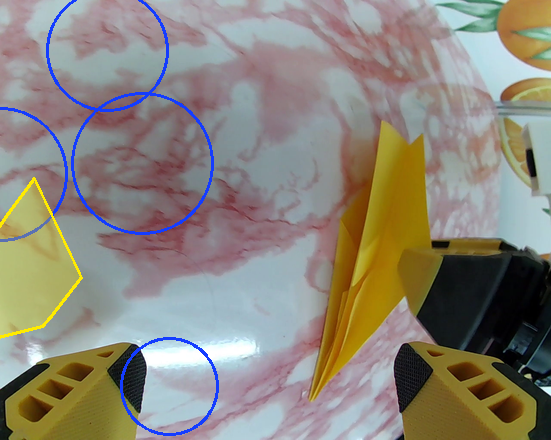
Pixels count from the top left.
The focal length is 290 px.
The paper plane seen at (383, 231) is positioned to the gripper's right.
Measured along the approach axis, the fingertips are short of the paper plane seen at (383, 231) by 97 millimeters.
